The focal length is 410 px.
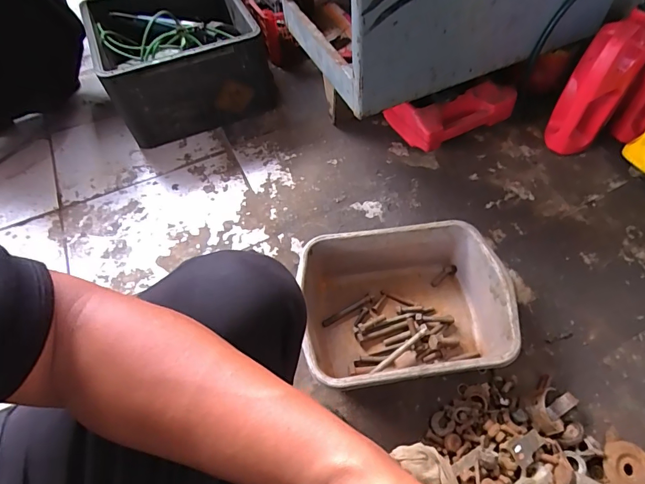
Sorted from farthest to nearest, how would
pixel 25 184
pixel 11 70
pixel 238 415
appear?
pixel 25 184, pixel 11 70, pixel 238 415

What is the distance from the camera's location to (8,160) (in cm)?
94.1

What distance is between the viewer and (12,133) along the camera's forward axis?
38.49 inches

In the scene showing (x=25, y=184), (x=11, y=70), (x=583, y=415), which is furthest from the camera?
(x=25, y=184)

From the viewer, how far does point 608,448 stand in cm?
58.0

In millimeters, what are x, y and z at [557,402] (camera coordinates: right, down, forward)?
(366, 249, 619)

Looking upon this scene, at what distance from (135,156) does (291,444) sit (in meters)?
0.904

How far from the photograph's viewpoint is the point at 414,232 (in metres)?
0.714

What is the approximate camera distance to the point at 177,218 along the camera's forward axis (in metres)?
0.879

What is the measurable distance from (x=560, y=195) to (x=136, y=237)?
900mm

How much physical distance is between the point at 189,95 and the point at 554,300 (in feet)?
2.847

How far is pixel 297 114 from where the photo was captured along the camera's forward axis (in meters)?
1.018

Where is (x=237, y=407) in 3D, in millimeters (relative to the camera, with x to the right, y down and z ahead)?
(-47, 92, 234)

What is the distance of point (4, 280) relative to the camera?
9.20 inches

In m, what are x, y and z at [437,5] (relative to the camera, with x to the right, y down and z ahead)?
(0.184, -0.375, 0.616)

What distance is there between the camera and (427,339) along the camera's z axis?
70.2cm

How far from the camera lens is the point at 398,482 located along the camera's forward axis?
7.86 inches

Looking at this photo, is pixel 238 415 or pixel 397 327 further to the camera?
pixel 397 327

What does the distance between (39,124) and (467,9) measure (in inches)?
37.87

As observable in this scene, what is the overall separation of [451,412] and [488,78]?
69.7 cm

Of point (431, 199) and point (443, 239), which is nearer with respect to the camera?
point (443, 239)

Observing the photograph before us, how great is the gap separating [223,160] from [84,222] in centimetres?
31.3

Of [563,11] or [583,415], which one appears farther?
[563,11]
